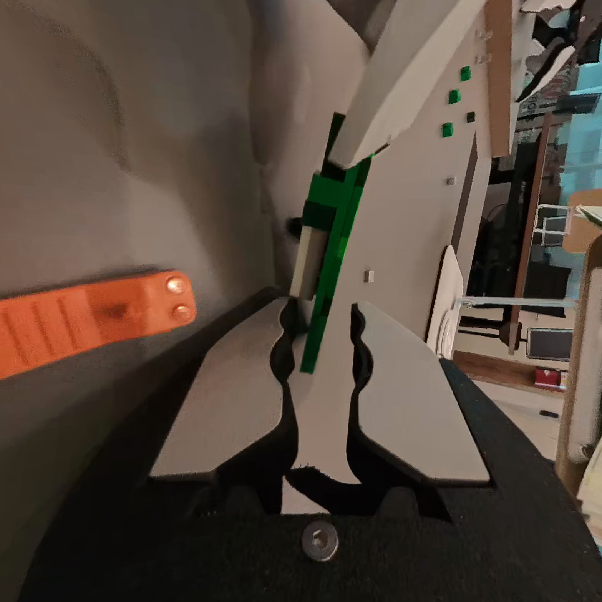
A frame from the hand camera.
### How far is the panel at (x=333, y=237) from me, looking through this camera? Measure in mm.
102 millimetres

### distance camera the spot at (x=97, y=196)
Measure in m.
0.085 metres

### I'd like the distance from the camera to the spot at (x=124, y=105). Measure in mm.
89 millimetres

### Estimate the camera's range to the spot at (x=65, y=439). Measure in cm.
8.2 centimetres

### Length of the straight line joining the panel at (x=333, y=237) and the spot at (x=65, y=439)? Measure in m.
0.093 metres

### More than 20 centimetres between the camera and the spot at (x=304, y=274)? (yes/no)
No

